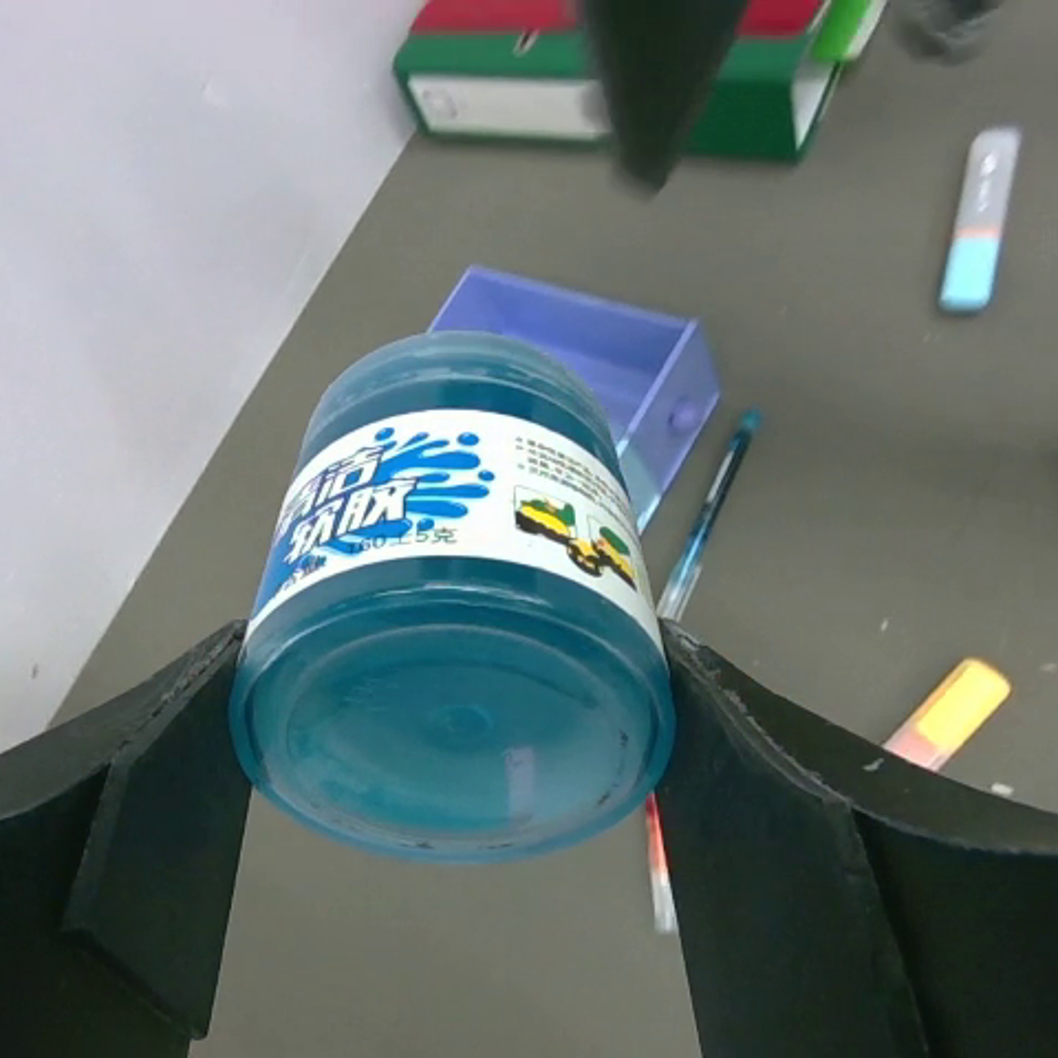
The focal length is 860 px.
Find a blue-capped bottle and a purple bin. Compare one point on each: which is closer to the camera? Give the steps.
Blue-capped bottle: at (450, 684), depth ≈ 11.1 cm
Purple bin: at (651, 397), depth ≈ 46.1 cm
Compare the depths: 11.1 < 46.1
Closer: blue-capped bottle
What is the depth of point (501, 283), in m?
0.546
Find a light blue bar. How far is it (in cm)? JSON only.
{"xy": [970, 274], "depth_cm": 46.2}
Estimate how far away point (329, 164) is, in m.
0.692
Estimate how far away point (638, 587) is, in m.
0.118
